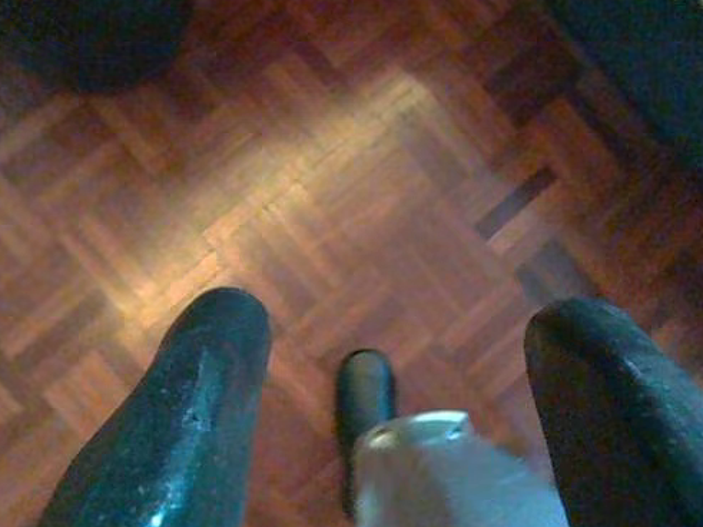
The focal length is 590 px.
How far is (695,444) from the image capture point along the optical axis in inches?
2.41

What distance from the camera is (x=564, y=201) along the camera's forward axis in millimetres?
704

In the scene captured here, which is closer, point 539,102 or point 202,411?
point 202,411

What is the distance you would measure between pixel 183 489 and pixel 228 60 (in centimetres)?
70.0

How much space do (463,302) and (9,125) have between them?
56.5cm

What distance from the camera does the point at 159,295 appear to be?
66.3 centimetres

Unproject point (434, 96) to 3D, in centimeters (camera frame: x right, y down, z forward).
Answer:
(9.9, -20.0, 70.6)

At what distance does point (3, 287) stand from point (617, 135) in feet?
2.480

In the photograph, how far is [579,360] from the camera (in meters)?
0.084

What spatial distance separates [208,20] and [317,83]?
0.148 meters

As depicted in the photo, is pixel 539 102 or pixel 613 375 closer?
pixel 613 375

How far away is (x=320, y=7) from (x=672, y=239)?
0.516 m

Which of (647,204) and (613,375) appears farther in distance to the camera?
(647,204)

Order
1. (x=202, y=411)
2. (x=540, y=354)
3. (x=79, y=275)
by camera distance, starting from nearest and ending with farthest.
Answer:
(x=202, y=411) < (x=540, y=354) < (x=79, y=275)

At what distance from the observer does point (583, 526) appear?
0.080 m

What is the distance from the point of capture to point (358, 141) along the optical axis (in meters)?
0.692

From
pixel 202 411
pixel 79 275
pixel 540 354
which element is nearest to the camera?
pixel 202 411

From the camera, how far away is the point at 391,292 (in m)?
0.674

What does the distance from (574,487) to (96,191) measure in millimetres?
683

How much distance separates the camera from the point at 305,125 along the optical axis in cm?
69.8

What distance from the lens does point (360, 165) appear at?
2.261ft

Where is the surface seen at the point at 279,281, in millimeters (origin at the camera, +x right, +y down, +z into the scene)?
(-84, 22, 672)

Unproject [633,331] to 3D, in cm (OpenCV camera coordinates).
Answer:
(4.1, 1.0, 8.4)
